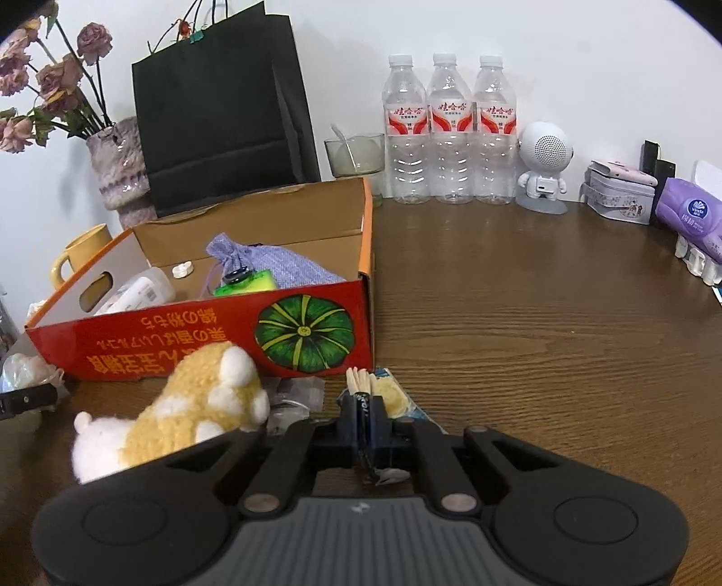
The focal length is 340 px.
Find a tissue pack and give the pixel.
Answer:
(691,217)

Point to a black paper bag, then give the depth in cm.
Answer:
(221, 108), 34.8 cm

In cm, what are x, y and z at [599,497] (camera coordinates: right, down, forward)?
(4.7, 3.4, 4.8)

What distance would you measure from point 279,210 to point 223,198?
0.132 m

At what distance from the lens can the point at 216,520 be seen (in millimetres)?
47

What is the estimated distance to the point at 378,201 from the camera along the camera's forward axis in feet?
1.540

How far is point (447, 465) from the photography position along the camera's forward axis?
7.1cm

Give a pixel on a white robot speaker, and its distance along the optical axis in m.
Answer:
[544,165], 0.382 m

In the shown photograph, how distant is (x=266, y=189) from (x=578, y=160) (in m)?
0.490

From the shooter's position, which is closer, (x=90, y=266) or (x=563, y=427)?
(x=563, y=427)

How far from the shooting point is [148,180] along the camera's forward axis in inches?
17.52

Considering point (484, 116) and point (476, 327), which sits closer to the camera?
point (476, 327)

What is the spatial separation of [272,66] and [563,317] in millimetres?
410

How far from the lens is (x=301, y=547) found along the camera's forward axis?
44mm

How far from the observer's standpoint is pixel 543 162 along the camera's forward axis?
14.90 inches

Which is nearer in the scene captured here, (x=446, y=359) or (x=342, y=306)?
(x=342, y=306)

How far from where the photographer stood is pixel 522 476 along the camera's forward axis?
0.061 m

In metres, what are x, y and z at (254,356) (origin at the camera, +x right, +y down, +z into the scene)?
(-0.067, 0.020, 0.202)

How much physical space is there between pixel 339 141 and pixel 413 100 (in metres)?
0.119

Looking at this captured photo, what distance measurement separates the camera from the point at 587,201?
43.8 cm

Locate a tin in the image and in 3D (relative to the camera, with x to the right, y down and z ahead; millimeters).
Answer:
(621, 199), at (385, -188, 363)
